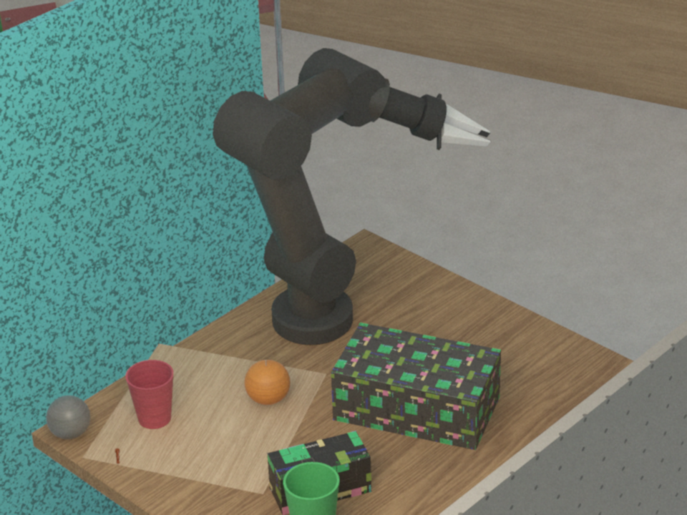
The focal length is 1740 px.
camera depth of the surface at (348, 380) - 2.61m
the ball @ (68, 417) depth value - 2.60m
the box @ (416, 385) depth value - 2.58m
the surface at (624, 38)–the cup @ (151, 392) distance - 2.49m
range to the cup @ (151, 392) - 2.60m
the surface at (80, 414)/the surface at (624, 38) farther from lens - The surface at (624, 38)
depth reading for the surface at (330, 339) - 2.82m
